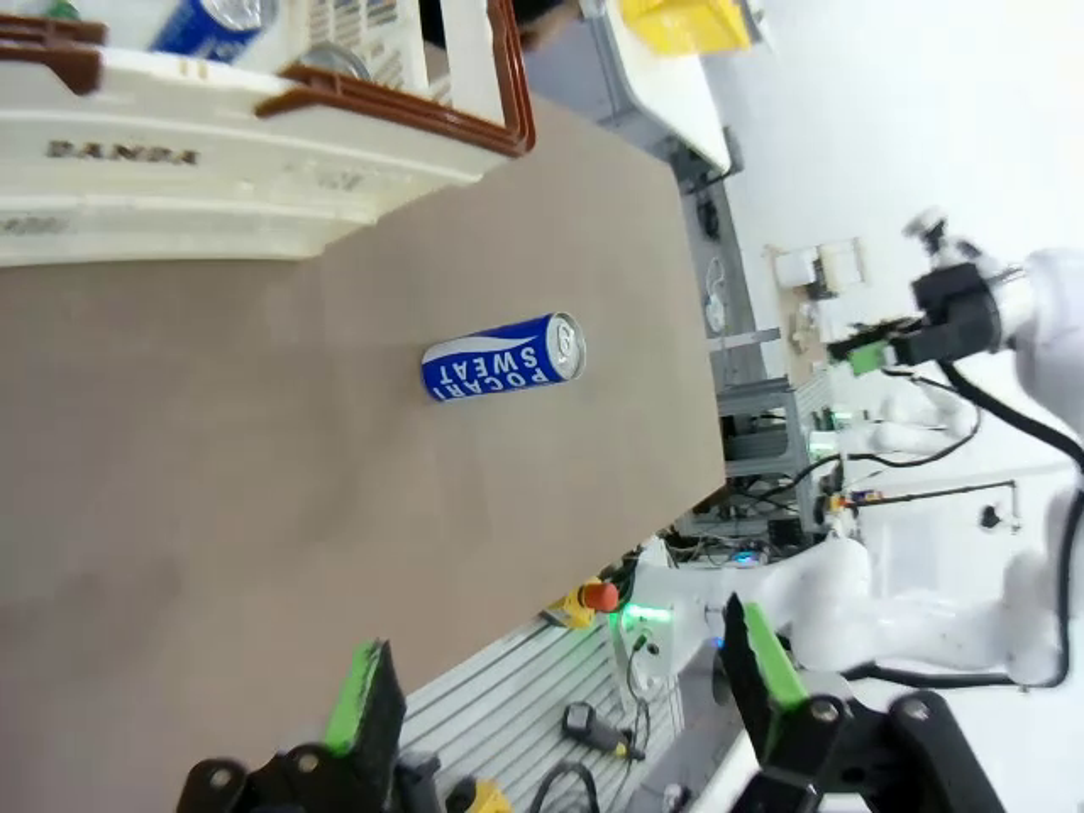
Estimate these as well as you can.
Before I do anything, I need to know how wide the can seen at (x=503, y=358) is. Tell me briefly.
Measured across, the can seen at (x=503, y=358) comes to 1.9 in.

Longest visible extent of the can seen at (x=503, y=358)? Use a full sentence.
Tip to tip, the can seen at (x=503, y=358) measures about 5.4 in.

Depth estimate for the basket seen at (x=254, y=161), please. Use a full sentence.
The image puts the basket seen at (x=254, y=161) at a depth of 9.4 in.

